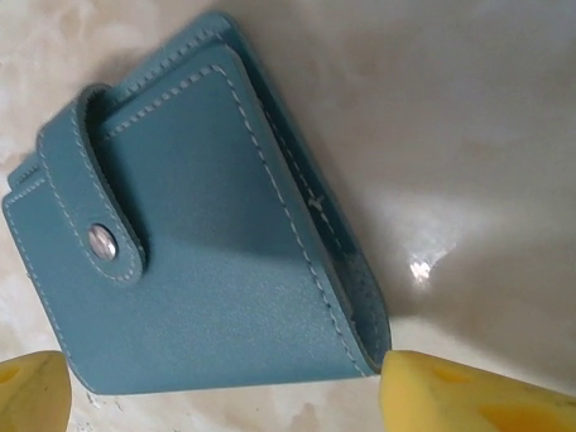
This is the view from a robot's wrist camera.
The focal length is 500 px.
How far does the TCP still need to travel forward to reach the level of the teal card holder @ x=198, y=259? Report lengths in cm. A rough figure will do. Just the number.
2
